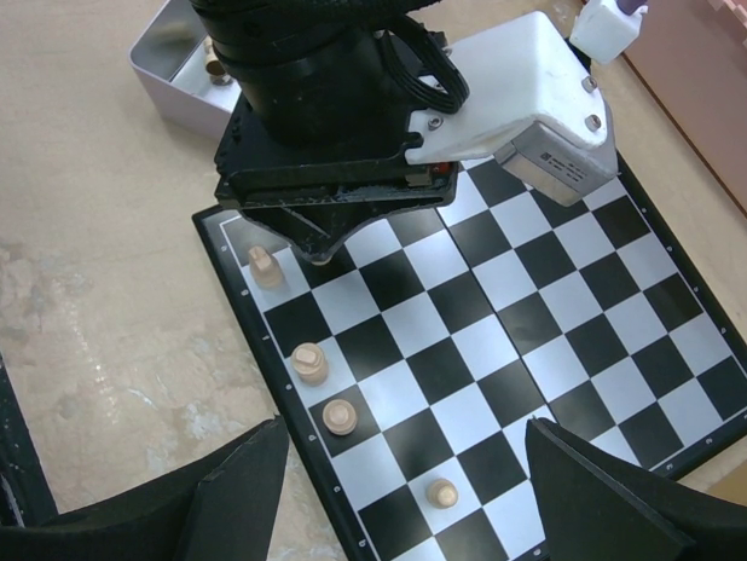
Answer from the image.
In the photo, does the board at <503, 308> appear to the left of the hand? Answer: Nope
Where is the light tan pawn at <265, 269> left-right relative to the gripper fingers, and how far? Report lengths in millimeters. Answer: left 78
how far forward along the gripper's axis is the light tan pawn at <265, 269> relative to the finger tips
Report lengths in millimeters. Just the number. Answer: 140
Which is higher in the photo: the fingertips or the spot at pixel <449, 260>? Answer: The spot at pixel <449, 260>
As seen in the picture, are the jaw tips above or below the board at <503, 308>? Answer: Below
